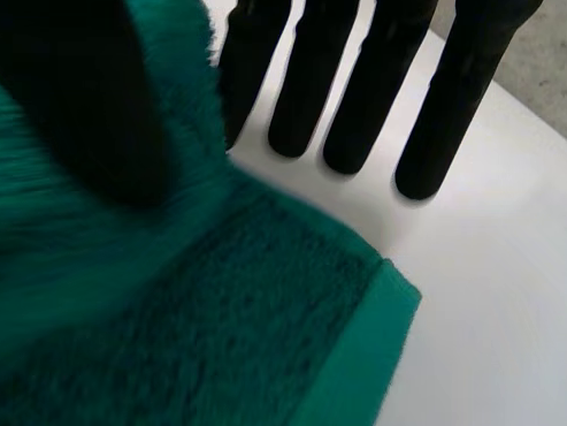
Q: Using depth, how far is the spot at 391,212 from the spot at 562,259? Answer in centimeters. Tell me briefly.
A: About 11.4 centimeters.
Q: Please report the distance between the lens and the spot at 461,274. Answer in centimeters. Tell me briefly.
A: Roughly 18.3 centimeters.
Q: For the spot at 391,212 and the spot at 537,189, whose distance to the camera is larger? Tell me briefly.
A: The spot at 537,189 is deeper.
